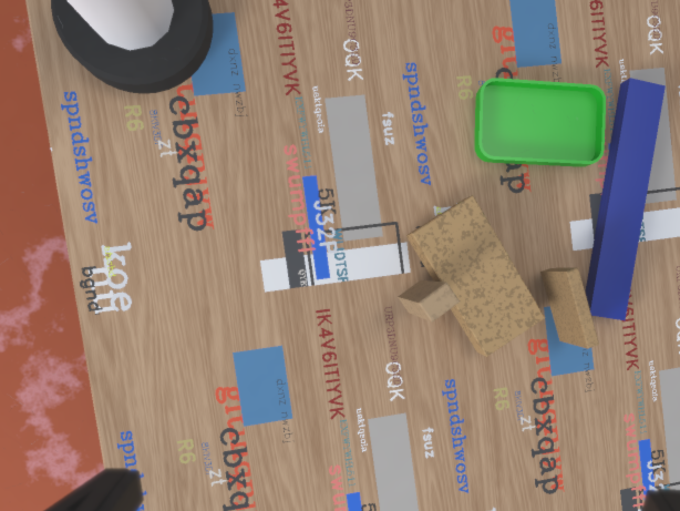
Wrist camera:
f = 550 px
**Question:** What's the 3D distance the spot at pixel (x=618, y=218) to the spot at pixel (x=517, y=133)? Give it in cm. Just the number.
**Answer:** 9

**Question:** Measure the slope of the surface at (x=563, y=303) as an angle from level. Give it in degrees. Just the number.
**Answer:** 90

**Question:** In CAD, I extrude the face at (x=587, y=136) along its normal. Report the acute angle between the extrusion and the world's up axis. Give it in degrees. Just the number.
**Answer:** 0

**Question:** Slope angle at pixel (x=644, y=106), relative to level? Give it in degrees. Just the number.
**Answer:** 0

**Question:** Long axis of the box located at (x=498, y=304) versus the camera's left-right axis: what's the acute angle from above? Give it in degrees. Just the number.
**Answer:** 58

